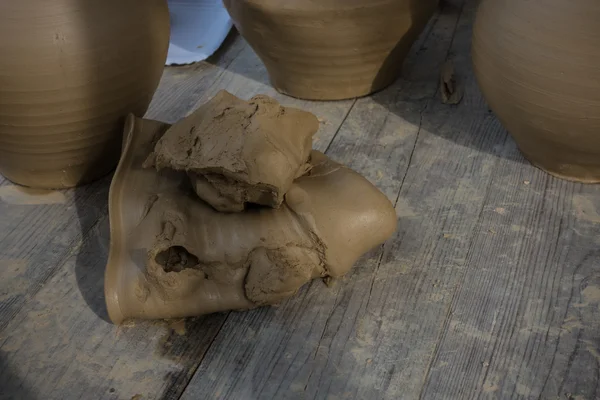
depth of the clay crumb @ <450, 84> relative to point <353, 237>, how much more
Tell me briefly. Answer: 26.0 centimeters farther.
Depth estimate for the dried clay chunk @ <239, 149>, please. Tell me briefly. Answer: I'd estimate 74.2 centimeters.
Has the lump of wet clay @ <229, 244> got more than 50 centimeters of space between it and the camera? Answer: Yes
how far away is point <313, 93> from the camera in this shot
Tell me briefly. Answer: Depth: 102.3 centimeters.
